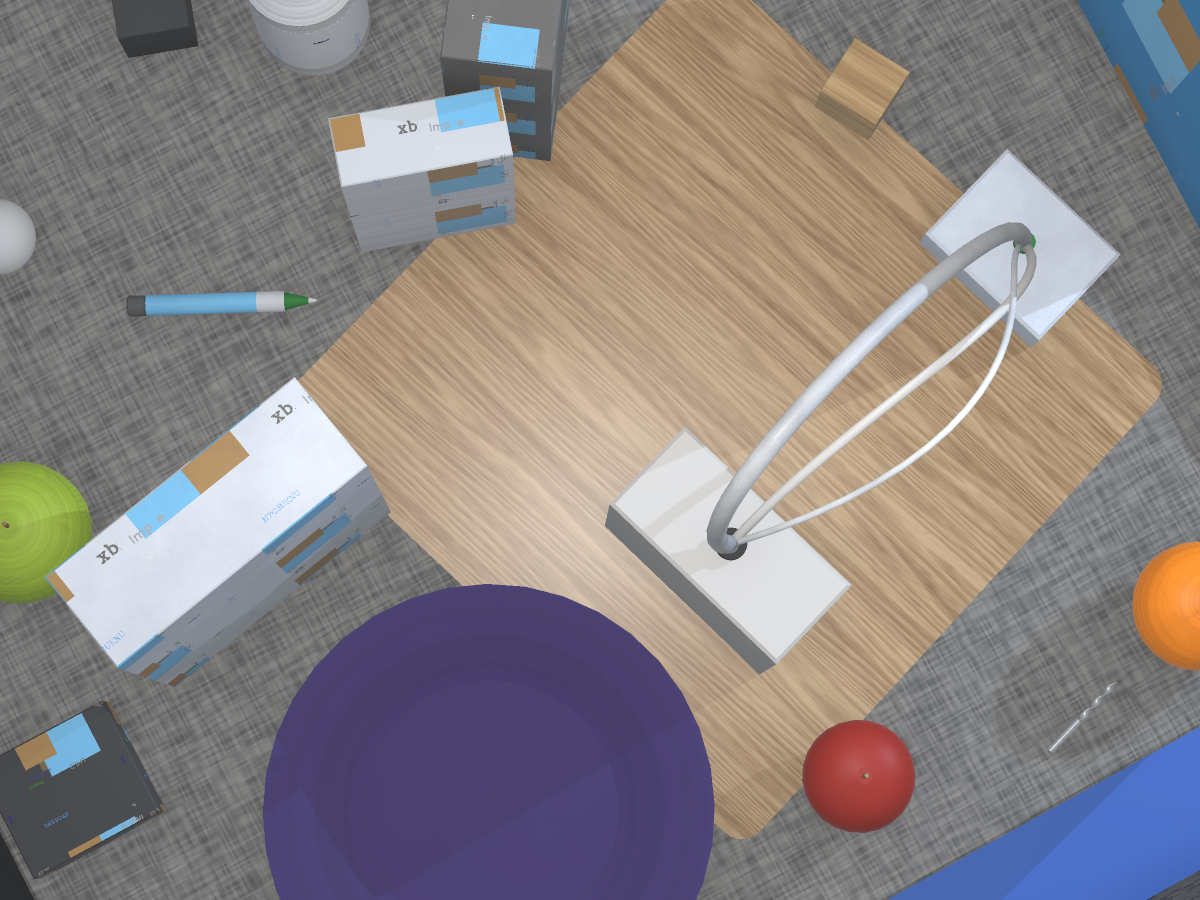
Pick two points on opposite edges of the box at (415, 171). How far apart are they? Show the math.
Real span ≈ 9.2 cm
Edges: (341, 186), (512, 153)
Span in the image = sqrt((512 - 341)^2 + (186 - 153)^2) = 174 px
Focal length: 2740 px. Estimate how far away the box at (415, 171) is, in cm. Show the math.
Depth = focal length * real span / span in the image = 2740 * 9.2 / 174 = 144.9 cm
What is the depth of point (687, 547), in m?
1.481
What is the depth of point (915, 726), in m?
1.589
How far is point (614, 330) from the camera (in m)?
1.615
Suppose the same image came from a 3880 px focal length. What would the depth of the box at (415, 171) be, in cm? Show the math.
Depth = focal length * real span / span in the image = 3880 * 9.2 / 174 = 205.1 cm
